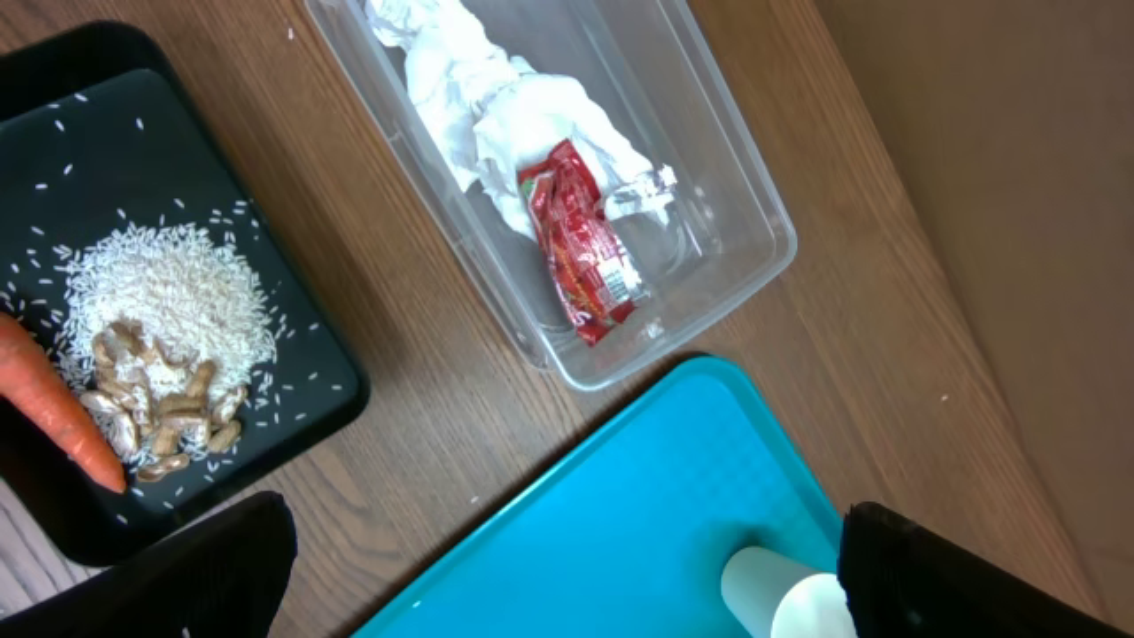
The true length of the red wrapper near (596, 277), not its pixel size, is 12.3 cm.
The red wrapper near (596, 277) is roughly 4.6 cm across.
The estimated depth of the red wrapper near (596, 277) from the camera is 39.7 cm.
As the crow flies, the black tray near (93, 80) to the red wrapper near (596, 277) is 33.5 cm.
